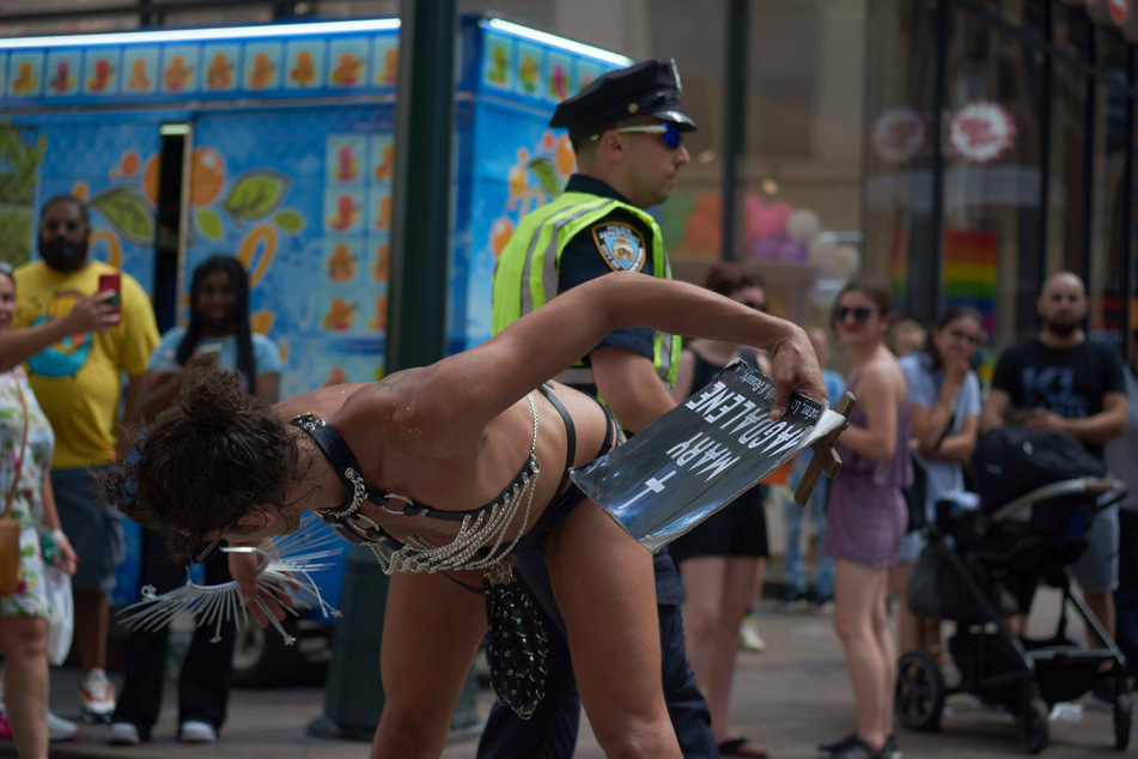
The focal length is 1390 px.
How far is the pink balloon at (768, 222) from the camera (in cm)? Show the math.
Endpoints: (745, 214), (790, 214)
True span: about 35.7 cm
Apparent span = 790 - 745 = 45 px
Depth = focal length * true span / apparent span = 1390 * 35.7 / 45 = 1102.7 cm
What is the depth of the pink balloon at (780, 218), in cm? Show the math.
Endpoints: (778, 200), (778, 234)
True span: about 26.8 cm
Apparent span = 234 - 200 = 34 px
Depth = focal length * true span / apparent span = 1390 * 26.8 / 34 = 1095.6 cm
